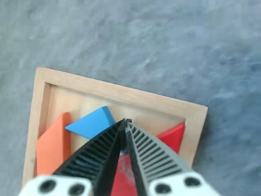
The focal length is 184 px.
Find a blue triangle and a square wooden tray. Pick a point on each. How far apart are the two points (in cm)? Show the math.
Blue triangle: at (91, 123), depth ≈ 14.7 cm
Square wooden tray: at (123, 92), depth ≈ 14.0 cm
Gap in the image plane ≈ 3.5 cm
Depth gap = 14.7 - 14.0 = 0.7 cm
Straight-line distance = sqrt(gap in the image plane^2 + depth gap^2) = sqrt(3.5^2 + 0.7^2) = 3.6 cm
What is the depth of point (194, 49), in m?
0.127
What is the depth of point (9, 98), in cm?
18.9
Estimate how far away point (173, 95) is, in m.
0.134
